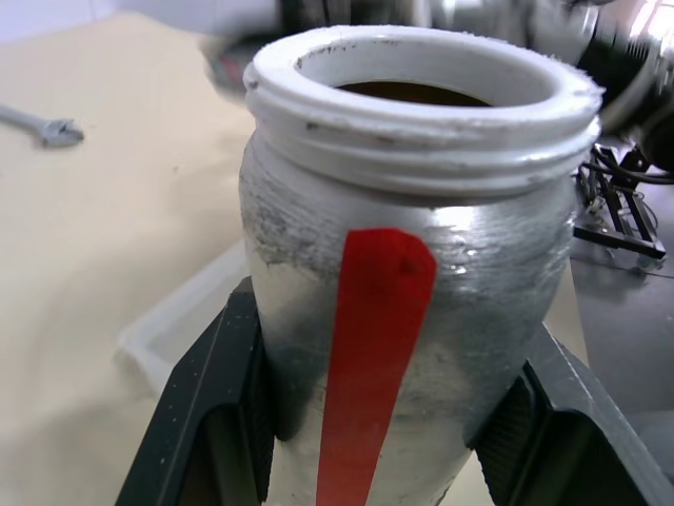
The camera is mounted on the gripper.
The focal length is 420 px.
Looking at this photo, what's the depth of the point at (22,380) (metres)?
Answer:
About 0.21 metres from the camera.
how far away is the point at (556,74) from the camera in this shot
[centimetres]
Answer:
It's roughly 6 centimetres from the lens.
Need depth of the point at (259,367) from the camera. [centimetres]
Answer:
It's 7 centimetres away.
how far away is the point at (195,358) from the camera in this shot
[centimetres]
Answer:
The camera is 6 centimetres from the point at (195,358).
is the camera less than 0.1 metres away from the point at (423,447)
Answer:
Yes
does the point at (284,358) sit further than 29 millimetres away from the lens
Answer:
Yes
